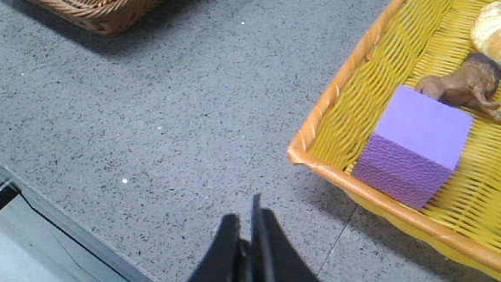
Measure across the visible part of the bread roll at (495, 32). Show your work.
Actual size ≈ 6.4 cm
Edge pixels: (495, 2), (495, 62)
Size in the image = 62 - 2 = 60 px
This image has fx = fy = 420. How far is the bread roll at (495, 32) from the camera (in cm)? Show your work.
Depth = focal length · actual size / size in the image = 420 · 6.4 / 60 = 44.8 cm
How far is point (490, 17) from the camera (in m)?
0.427
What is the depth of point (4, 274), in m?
0.966
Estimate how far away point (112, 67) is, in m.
0.453
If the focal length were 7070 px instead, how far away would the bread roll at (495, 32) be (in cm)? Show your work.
Depth = focal length · actual size / size in the image = 7070 · 6.4 / 60 = 754.1 cm
